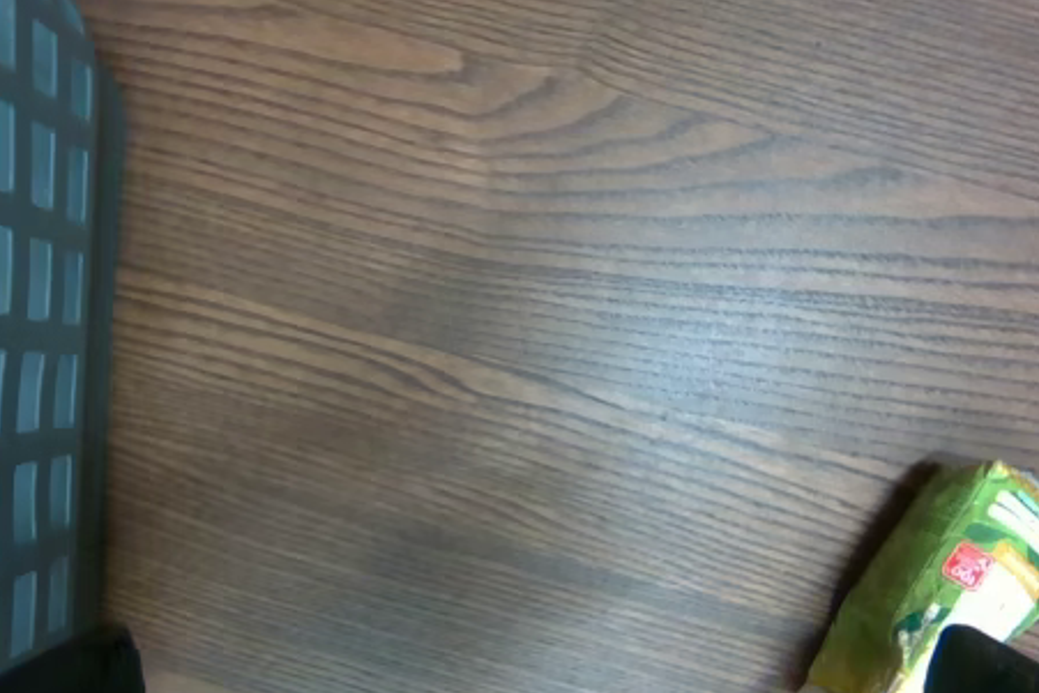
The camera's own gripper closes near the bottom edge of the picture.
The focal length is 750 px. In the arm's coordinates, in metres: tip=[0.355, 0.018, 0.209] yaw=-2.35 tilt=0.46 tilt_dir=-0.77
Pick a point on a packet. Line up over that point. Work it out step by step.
Packet: pixel (987, 553)
Spot straight below the gripper: (521, 485)
Gap right in the image ≈ 0.166 m
Gap up in the image ≈ -0.017 m
Image right, in the arm's axes = (cos(yaw), sin(yaw)) = (cos(-2.35), sin(-2.35)) = (-0.703, -0.711)
Image up, in the arm's axes = (-sin(yaw), cos(yaw)) = (0.711, -0.703)
Move = gap right × image right + gap up × image up = 0.166 × (-0.703, -0.711) + (-0.017) × (0.711, -0.703) = (-0.129, -0.106) m
Target = tip + move = (0.355, 0.018) + (-0.129, -0.106) = (0.226, -0.088) m
Distance to move = √((-0.129)² + (-0.106)²) = 0.167 m
Lined up already (within 0.02 m)? 0.167 ≥ 0.02, so no
